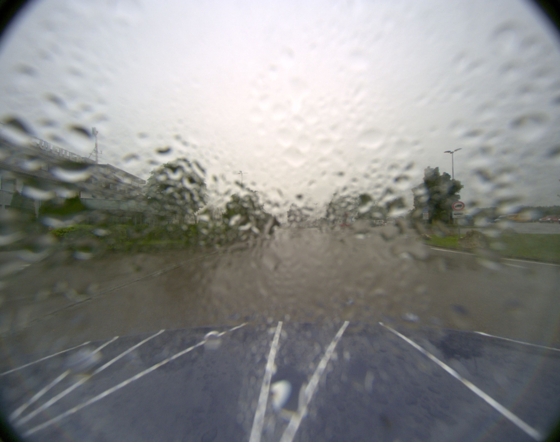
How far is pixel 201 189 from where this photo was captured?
59.2 ft

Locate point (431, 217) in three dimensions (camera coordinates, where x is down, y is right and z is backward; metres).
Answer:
(-0.73, 19.52, -25.50)

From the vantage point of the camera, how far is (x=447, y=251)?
30.8 feet

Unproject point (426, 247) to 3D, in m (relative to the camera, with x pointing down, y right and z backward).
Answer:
(1.33, 8.07, -10.91)

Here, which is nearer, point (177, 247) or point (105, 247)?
point (105, 247)

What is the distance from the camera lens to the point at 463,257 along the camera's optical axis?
325 inches

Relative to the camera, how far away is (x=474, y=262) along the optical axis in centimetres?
857

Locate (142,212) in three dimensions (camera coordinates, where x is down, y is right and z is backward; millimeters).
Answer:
(-1316, -16208, -22999)

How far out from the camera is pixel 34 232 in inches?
474

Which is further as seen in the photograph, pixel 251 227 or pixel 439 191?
pixel 439 191

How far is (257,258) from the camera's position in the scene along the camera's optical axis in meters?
9.07

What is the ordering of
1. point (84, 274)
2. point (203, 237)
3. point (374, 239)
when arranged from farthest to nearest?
point (374, 239) → point (203, 237) → point (84, 274)

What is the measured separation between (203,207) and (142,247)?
8999 mm

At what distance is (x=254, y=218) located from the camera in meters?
22.3

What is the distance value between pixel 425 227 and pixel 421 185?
218 inches

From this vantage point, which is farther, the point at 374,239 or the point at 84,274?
the point at 374,239

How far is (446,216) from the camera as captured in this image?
2748 centimetres

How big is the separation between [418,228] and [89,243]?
3128 cm

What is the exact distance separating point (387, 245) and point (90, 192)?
3647cm

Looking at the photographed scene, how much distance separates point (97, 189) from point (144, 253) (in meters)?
26.7

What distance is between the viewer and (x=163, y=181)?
16.4m

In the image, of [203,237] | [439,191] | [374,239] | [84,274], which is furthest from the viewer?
[439,191]

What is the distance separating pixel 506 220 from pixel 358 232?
53.4 meters
